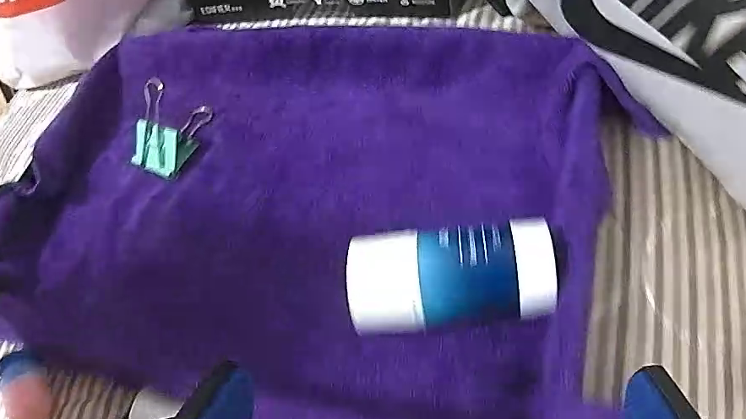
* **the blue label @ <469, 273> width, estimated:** 3.4 centimetres
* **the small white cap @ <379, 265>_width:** 2.6 centimetres
